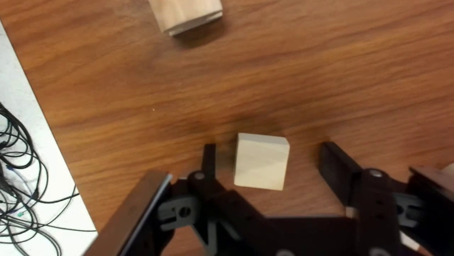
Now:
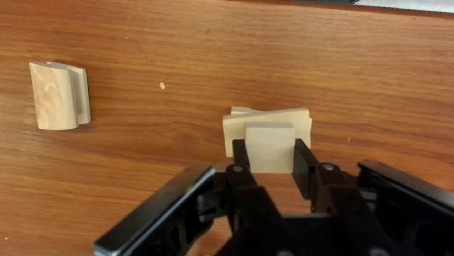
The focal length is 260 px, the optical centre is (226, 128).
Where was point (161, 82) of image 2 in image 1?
out of view
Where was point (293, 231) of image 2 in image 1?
on the gripper
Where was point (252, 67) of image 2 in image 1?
out of view
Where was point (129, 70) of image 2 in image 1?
out of view
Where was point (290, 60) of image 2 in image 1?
out of view
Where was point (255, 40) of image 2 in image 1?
out of view
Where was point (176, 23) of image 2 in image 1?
out of view
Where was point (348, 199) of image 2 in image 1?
on the gripper
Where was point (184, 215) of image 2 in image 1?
on the gripper
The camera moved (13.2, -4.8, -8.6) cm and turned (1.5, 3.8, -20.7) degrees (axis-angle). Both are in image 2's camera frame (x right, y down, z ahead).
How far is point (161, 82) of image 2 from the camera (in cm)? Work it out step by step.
In image 1: out of view, so can't triangulate
Estimated depth ≈ 22.7 cm
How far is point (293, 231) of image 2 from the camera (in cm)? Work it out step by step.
In image 1: it moves with the camera, so can't triangulate
Estimated depth ≈ 8.9 cm
